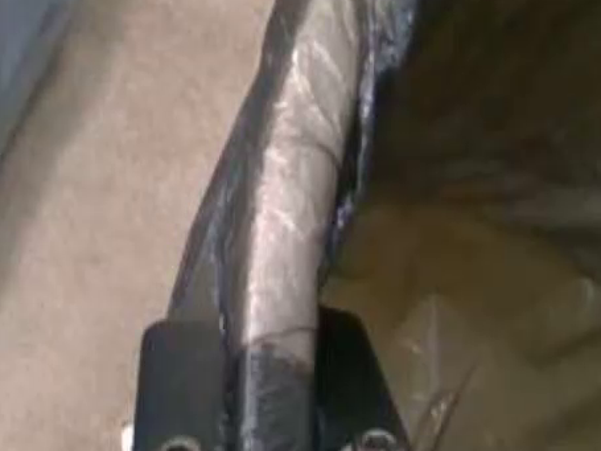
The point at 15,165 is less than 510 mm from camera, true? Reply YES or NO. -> NO
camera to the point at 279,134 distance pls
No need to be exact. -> 121 mm
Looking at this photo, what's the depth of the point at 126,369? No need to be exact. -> 558 mm
